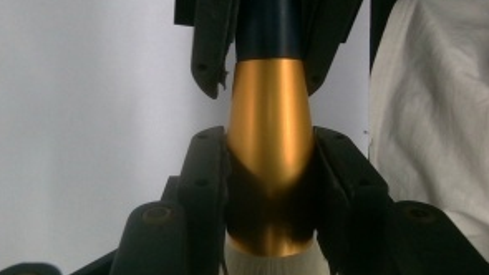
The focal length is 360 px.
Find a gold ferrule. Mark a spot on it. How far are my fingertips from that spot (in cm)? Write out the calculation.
Where the fingertips would meet: pixel (264, 158), depth ~ 11.4 cm
Gold ferrule: pixel (269, 136), depth ~ 7.6 cm
Ahead = object depth - fingertip depth = 7.6 - 11.4 = -3.8 cm
Right of the fingertips ~ -0.2 cm
Down from the fingertips ~ -0.7 cm
Total distance = sqrt(ahead**2 + right**2 + down**2) = sqrt((-3.8)**2 + (-0.2)**2 + (-0.7)**2) = 3.9 cm
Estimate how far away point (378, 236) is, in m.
0.07
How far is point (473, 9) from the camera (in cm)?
34.1
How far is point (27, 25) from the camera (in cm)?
17.2
